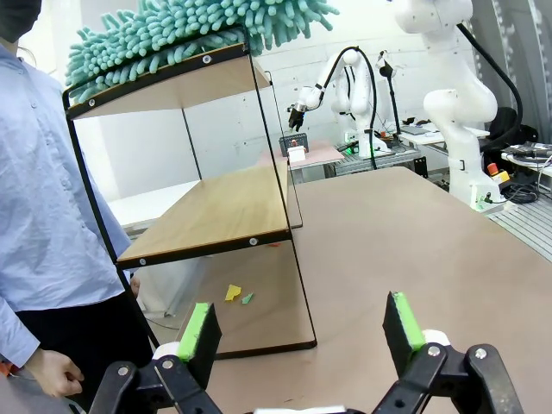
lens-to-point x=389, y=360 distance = 30.6 cm
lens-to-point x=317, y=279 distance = 50.4 cm
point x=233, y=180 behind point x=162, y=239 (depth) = 23.6 cm
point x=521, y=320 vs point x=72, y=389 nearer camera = point x=521, y=320
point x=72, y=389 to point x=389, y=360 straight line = 46.6 cm
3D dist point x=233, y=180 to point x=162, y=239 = 25.9 cm
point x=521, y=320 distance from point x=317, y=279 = 32.2 cm
